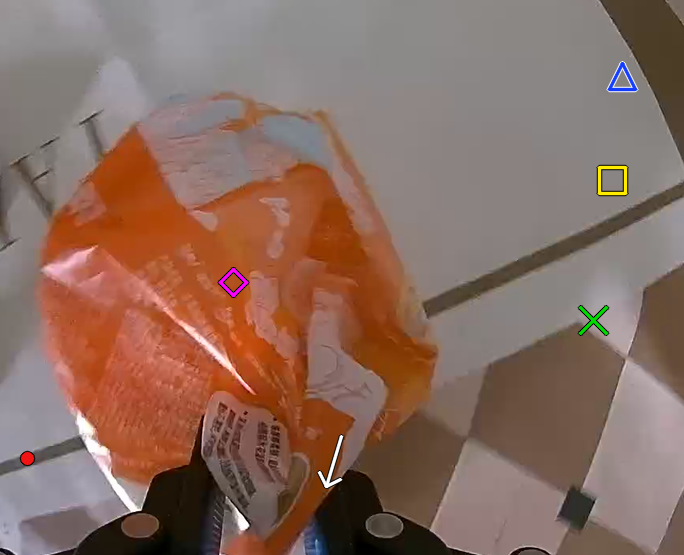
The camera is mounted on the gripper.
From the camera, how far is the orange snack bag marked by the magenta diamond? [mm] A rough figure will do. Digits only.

87

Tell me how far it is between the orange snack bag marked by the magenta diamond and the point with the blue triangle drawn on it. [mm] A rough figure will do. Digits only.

133

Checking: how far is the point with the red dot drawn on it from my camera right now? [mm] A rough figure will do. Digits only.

132

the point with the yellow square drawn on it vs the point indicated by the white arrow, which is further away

point with the yellow square drawn on it

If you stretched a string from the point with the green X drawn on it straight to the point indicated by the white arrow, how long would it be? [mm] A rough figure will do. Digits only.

90

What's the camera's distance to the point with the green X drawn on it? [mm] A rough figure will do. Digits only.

128

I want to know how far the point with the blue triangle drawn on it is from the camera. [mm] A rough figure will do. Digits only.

127

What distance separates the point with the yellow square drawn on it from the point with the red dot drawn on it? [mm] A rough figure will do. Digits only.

205

